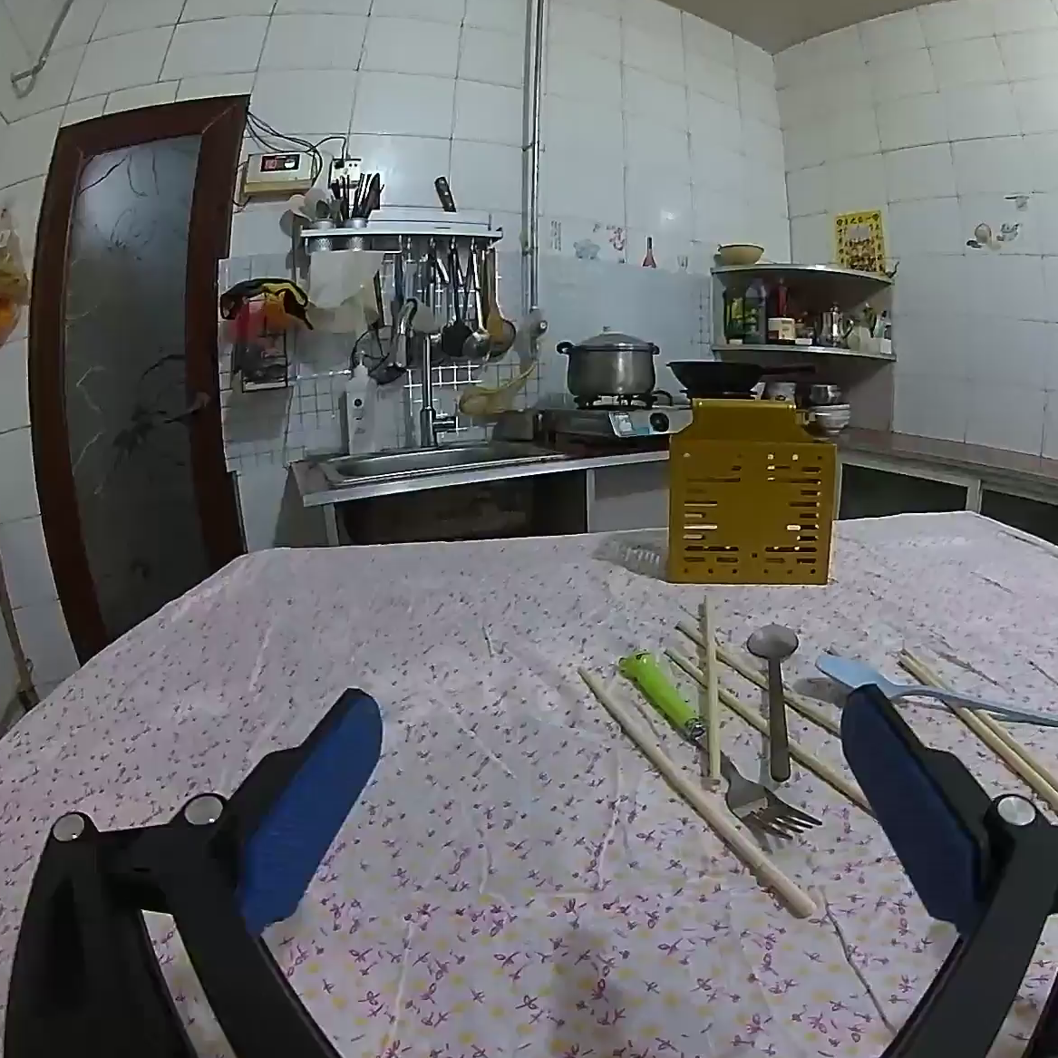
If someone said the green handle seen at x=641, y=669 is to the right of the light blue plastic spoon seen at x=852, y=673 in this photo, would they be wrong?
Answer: Yes
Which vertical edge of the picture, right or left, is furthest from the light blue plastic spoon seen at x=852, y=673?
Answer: Left
